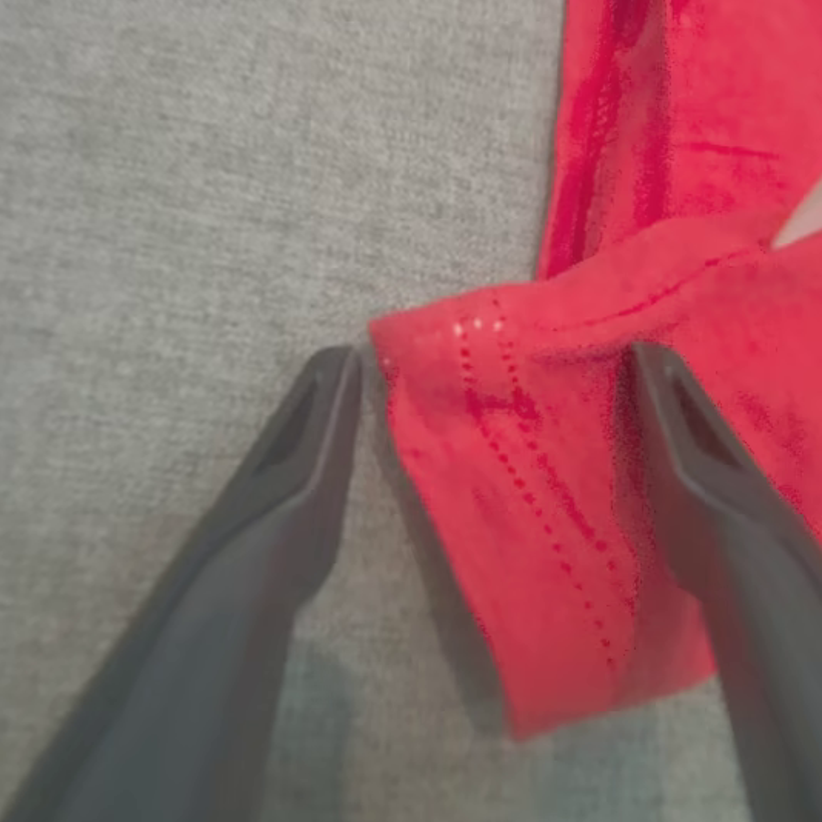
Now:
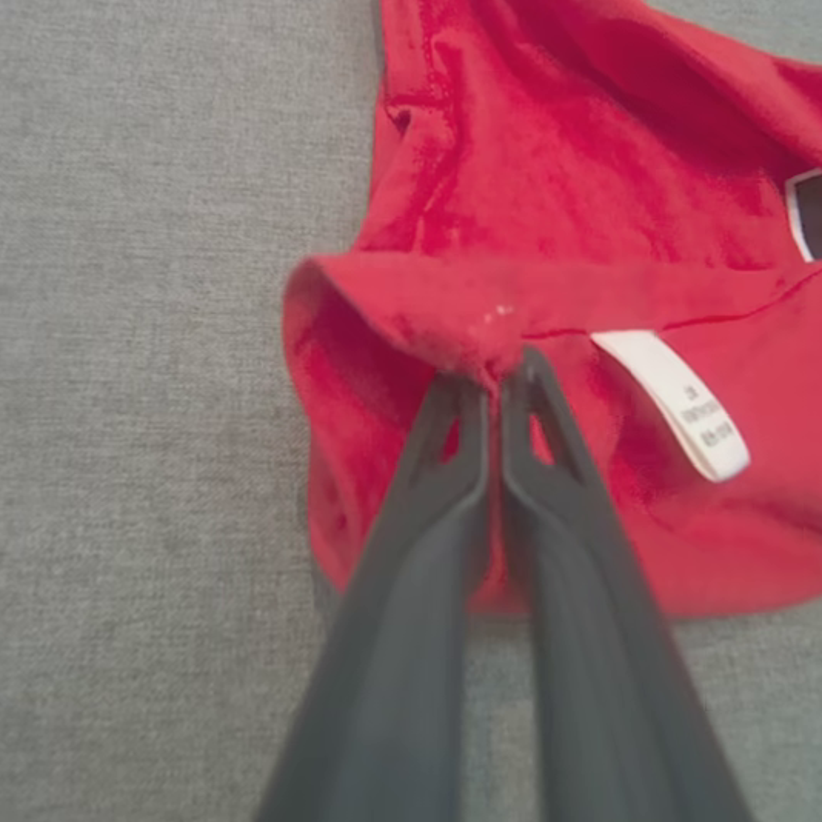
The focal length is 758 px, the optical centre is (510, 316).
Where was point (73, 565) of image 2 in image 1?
[147, 367]
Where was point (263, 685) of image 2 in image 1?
[396, 571]
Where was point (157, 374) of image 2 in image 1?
[281, 129]
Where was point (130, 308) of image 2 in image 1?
[248, 34]
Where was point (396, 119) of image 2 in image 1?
out of view
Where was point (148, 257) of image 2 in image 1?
out of view
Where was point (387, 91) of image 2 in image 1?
out of view
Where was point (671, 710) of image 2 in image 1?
on the gripper
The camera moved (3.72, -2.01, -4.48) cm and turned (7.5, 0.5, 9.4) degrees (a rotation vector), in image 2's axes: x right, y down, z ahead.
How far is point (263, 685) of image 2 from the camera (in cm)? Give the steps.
Match in image 1: (396, 571)
Lens distortion: small
Without the rotation = (396, 571) rotated by (-7.5, -0.5, -9.4) degrees = (437, 704)
Shift in x = 437 − 263 = 174 px
Pixels from centre = 437 − 510 = -73 px
Depth = (focal length × move right − pixels from centre × move ahead) ÷ shift = (758 × 3.72 − (-73) × (-4.48)) ÷ 174 = (2819.76 − 327.04) ÷ 174 = 2492.72 ÷ 174 = 14.3 cm
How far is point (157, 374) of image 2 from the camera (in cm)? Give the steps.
Match in image 1: (281, 129)
Lens distortion: small
Without the rotation = (281, 129) rotated by (-7.5, -0.5, -9.4) degrees = (259, 270)
Shift in y = 270 − 374 = -104 px
Pixels from centre = 270 − 316 = -46 px
Depth = (focal length × move down − pixels from centre × move ahead) ÷ shift = (758 × (-2.01) − (-46) × (-4.48)) ÷ (-104) = (-1523.58 − 206.08) ÷ (-104) = -1729.66 ÷ (-104) = 16.6 cm
